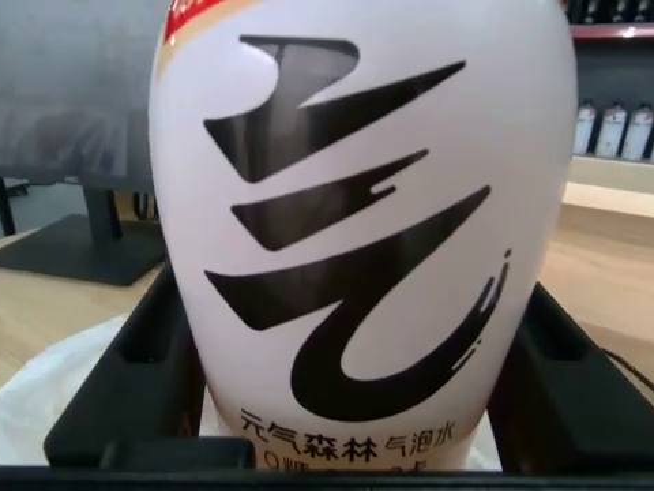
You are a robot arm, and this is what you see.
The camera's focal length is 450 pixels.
From the camera's viewpoint, the closer of the surface at (303, 356) and the surface at (2, 326) is the surface at (303, 356).
The depth of the surface at (168, 442) is 6 cm.
In this image, the depth of the bottle near (361, 232) is roughly 6 cm.
The surface at (203, 186) is at a depth of 6 cm.
Looking through the camera, the surface at (413, 362) is about 7 cm away.
In this image, the depth of the surface at (301, 336) is roughly 7 cm.
The 3D distance between the surface at (413, 362) and the surface at (203, 186) comes to 4 cm.
